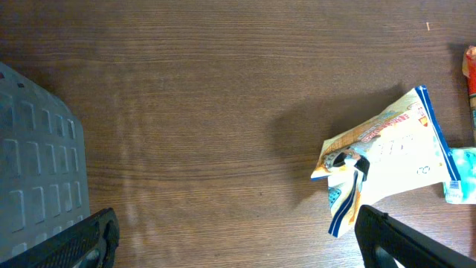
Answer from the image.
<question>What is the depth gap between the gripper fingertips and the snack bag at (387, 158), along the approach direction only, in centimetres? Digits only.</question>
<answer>18.5</answer>
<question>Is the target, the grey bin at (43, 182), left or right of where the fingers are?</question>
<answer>left</answer>
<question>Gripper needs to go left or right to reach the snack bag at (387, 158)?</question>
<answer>right</answer>
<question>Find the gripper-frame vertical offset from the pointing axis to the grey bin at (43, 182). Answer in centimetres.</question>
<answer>down 6.1</answer>
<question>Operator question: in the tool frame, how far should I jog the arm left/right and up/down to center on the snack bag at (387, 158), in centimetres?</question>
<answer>right 18.6 and down 8.6</answer>
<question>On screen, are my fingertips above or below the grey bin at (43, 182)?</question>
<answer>below</answer>
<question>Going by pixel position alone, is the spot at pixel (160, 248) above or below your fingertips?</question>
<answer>below</answer>
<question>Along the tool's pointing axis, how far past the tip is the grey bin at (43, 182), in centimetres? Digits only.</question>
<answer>10.2</answer>
